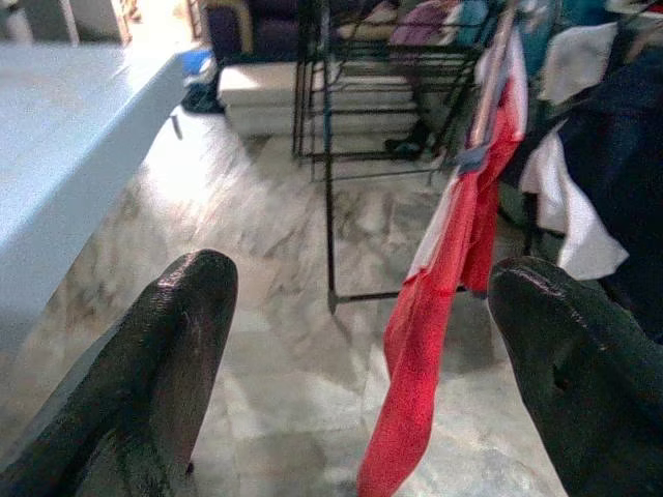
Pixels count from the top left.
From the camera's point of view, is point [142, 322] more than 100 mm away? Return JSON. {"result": false}
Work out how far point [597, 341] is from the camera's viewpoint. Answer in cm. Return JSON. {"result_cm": 6.5}
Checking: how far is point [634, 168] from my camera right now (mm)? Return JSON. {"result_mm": 480}
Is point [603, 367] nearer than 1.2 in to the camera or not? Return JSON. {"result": false}
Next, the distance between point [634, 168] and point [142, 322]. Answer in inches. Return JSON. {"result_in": 22.2}
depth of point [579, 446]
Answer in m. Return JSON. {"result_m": 0.068}
